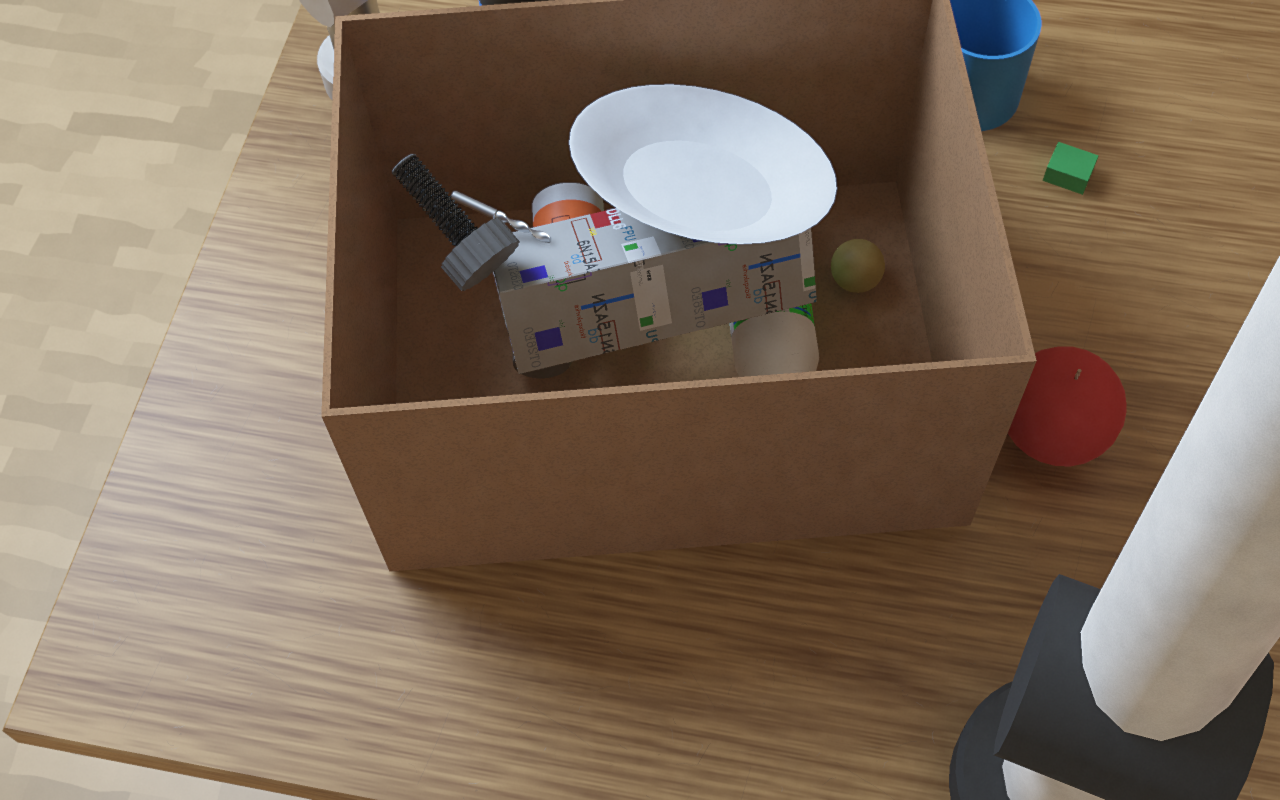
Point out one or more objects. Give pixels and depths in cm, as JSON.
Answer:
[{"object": "box", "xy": [638, 286], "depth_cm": 95.3}, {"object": "ball", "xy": [857, 265], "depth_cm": 108.5}]

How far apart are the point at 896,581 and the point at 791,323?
0.626 ft

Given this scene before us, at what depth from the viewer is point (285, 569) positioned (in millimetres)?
1021

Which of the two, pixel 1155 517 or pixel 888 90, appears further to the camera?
pixel 888 90

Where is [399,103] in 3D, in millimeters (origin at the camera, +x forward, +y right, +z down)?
(1045, -169, -208)

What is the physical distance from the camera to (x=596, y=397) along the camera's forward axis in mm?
831

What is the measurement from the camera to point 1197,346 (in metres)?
1.090

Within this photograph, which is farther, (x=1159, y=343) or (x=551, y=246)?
(x=1159, y=343)

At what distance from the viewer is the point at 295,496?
1048 mm

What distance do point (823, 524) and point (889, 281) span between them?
21.8 centimetres

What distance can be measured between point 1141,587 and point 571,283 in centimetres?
41.2

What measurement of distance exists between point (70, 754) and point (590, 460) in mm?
1024

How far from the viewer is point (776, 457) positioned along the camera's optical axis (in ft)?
2.993

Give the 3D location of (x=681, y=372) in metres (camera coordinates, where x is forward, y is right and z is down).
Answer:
(1.087, 0.030, -0.020)

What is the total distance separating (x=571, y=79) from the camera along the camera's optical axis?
40.83 inches

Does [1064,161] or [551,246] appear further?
[1064,161]

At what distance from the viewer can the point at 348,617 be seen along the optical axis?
1.002 m

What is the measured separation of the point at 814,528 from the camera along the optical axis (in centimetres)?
100.9
